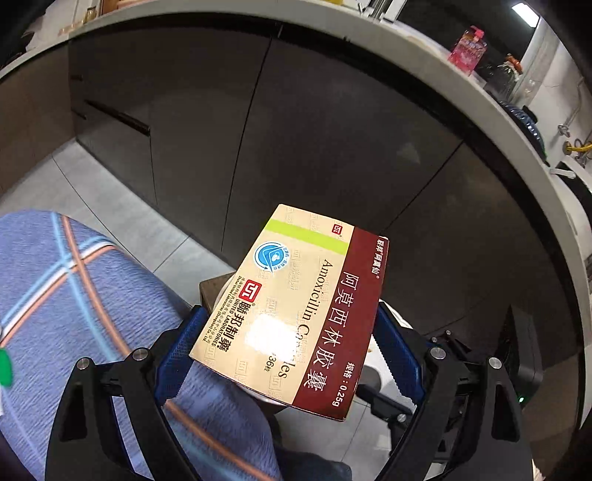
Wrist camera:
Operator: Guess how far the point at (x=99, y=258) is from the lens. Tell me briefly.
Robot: Roughly 13.9 cm.
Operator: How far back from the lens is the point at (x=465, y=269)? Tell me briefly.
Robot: Roughly 36.9 cm.
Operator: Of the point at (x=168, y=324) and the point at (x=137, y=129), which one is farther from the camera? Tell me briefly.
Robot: It's the point at (x=137, y=129).
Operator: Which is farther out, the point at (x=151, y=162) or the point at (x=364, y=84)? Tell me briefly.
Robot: The point at (x=151, y=162), by depth.
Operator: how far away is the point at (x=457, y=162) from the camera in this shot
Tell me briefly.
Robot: Looks like 26.4 cm.
